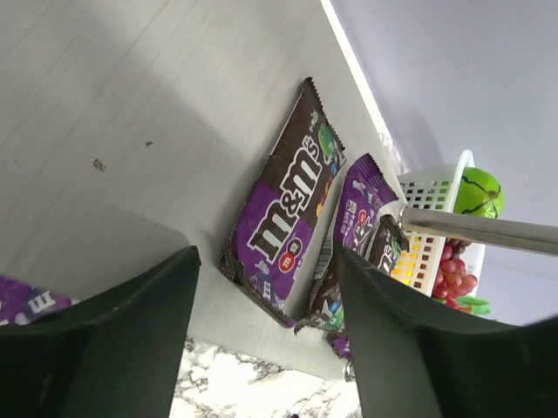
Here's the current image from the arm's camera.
Prompt: does the point at (144,185) exceed 0.09 m in distance from the camera
Response: yes

Prompt: Report the depth value at the point at (3,273).
Response: ~0.100 m

Prompt: Checking: how far is the point at (392,366) from the point at (314,173)?
Response: ~0.129 m

Prompt: does the point at (82,379) sit further than 0.046 m away from the lens
Response: yes

Prompt: If I'm looking through this camera, how far away is the point at (392,366)?
Response: ~0.078 m

Prompt: What's the range from the camera to the point at (314,173)?
Response: ~0.193 m

